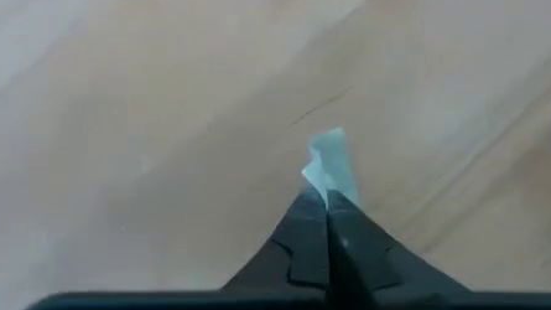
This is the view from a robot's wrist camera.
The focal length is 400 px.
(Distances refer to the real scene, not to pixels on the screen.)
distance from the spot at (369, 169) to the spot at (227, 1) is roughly 0.064 m
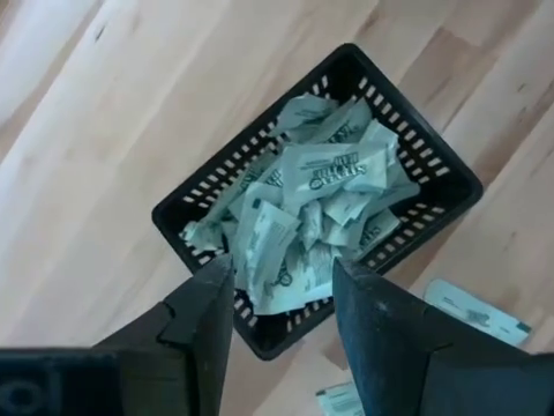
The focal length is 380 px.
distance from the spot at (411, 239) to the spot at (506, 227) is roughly 0.088 m
